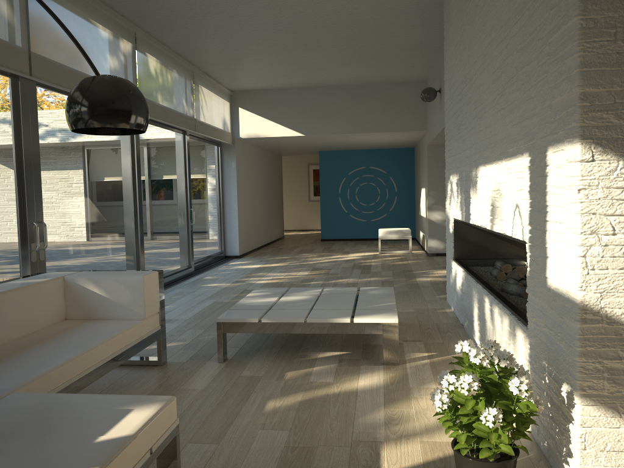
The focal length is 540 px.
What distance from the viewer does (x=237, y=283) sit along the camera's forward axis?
706cm

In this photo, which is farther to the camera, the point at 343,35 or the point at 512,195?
the point at 343,35

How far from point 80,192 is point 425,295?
3.65m

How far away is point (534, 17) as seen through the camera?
2316mm

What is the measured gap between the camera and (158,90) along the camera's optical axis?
6571 mm

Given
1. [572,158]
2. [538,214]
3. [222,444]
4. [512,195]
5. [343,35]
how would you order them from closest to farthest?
1. [572,158]
2. [538,214]
3. [222,444]
4. [512,195]
5. [343,35]

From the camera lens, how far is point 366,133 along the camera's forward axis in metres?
9.63

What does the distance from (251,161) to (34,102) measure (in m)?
6.87

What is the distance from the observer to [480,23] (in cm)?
354

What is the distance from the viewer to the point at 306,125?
31.7 ft

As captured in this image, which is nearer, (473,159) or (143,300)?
(143,300)

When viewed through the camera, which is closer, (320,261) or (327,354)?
(327,354)

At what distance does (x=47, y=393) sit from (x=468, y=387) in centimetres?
160

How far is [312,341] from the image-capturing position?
4.16m

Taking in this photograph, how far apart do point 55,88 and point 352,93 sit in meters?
5.86

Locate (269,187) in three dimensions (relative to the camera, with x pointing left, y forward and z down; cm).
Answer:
(101, 1275, -92)

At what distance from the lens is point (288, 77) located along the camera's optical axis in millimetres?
8763

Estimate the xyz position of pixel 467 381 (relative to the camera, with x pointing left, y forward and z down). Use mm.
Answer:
(-532, 1846, 528)

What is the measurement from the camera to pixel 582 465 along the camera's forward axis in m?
1.91

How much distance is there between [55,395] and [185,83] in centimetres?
607

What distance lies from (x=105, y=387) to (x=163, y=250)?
3.91m

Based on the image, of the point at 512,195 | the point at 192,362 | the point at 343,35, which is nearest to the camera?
the point at 512,195

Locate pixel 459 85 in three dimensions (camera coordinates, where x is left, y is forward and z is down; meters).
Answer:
(-1.22, 4.48, -1.18)
